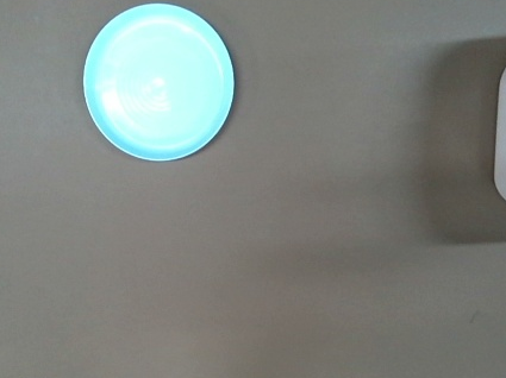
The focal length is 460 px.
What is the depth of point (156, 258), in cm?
63.2
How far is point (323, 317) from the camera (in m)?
0.64
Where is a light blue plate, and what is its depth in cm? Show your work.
Location: (158, 81)
Endpoints: (158, 4), (158, 161)
Apparent size = 161 − 4 = 157 px
Actual size ≈ 18.6 cm
Depth = focal length × actual size ÷ apparent size = 460 × 18.6 ÷ 157 = 54.5 cm
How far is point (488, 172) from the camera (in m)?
0.59
